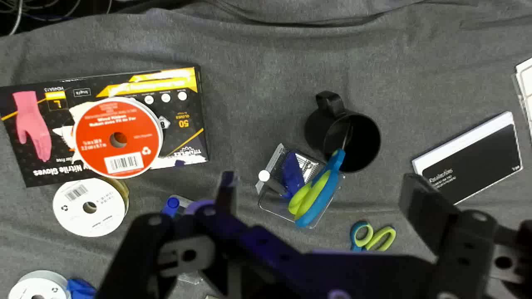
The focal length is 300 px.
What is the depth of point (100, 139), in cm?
36.9
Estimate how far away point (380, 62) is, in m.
0.484
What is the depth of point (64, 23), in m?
0.403
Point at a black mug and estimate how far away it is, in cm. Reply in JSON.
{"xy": [353, 131], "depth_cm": 46.8}
